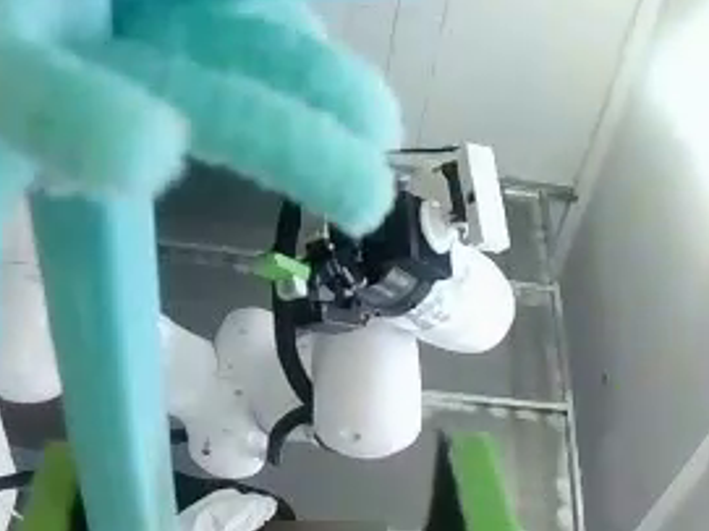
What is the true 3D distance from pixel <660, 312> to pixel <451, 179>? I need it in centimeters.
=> About 266.2 centimeters, straight-line.
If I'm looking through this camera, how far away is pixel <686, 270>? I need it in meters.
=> About 2.973 meters.
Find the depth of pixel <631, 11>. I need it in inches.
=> 138.5 inches or so.
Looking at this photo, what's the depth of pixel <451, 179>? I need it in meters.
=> It's about 0.688 meters away.
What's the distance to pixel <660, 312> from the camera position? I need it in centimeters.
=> Looks like 315.1 centimeters.
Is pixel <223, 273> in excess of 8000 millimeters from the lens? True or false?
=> False
